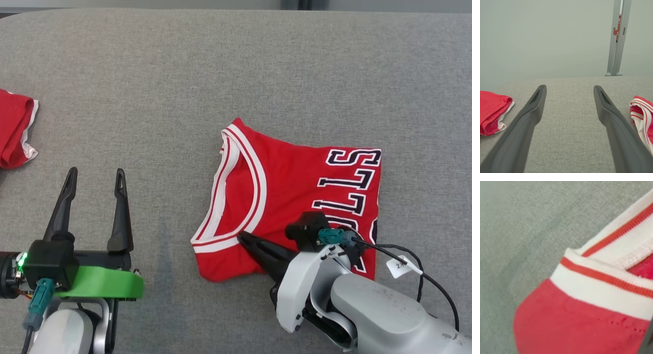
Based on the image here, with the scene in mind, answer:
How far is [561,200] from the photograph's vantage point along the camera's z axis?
0.851 ft

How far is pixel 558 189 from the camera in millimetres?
273

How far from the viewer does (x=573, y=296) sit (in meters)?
0.14

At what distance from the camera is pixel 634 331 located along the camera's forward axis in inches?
4.22

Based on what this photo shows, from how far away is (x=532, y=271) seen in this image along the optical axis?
227 mm

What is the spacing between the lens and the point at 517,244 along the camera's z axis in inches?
10.55

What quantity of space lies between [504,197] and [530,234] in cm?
10.6

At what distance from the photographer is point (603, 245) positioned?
0.14 metres

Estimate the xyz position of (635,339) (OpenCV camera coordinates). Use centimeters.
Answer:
(2.5, 2.7, 10.5)

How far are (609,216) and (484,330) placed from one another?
0.12 meters

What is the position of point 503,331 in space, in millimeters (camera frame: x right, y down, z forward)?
(-40, 43, 218)

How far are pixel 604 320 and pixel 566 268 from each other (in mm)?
38

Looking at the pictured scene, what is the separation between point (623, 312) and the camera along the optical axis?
0.378 feet

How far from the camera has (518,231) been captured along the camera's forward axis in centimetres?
28.0

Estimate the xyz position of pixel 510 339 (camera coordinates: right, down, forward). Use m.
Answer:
(-0.034, 0.047, 0.207)
